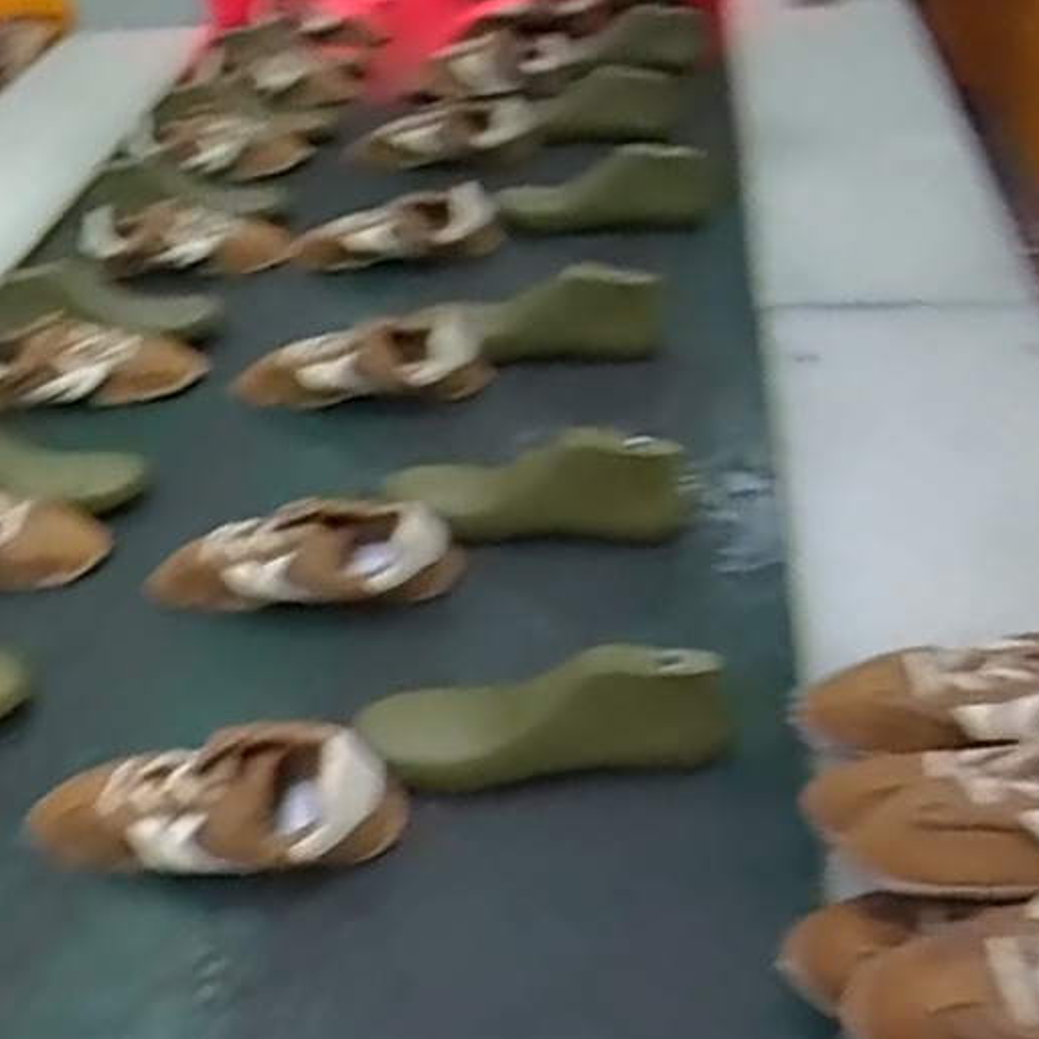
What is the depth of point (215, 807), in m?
0.710
